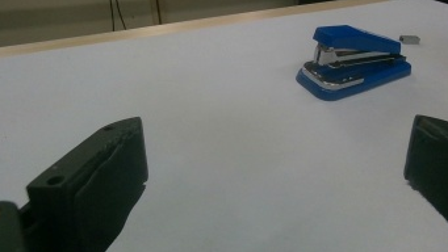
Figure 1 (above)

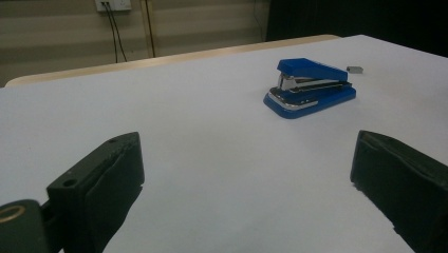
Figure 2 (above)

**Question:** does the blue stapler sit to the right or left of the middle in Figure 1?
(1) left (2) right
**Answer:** 2

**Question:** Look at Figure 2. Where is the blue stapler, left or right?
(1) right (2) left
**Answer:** 1

